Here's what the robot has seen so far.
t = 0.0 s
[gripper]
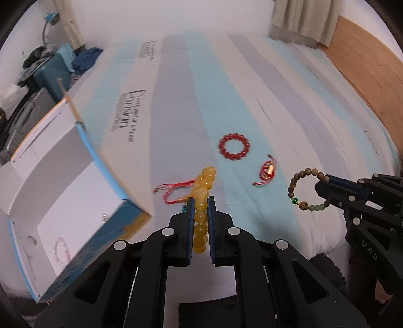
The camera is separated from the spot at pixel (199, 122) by forty centimetres.
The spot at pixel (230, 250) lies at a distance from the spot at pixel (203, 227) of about five centimetres.
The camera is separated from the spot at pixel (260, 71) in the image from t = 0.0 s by fifty-eight centimetres.
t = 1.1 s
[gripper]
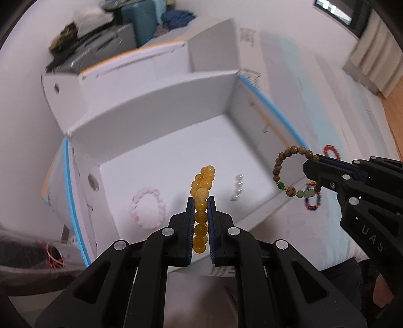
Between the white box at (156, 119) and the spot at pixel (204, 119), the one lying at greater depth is the spot at pixel (204, 119).
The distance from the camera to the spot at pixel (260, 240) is twenty-four centimetres.
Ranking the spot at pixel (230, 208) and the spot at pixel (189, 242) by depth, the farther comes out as the spot at pixel (230, 208).
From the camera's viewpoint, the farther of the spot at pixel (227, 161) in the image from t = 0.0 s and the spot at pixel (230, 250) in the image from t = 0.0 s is the spot at pixel (227, 161) in the image from t = 0.0 s.
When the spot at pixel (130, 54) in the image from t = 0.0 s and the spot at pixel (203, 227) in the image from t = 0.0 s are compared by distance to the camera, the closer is the spot at pixel (203, 227) in the image from t = 0.0 s.
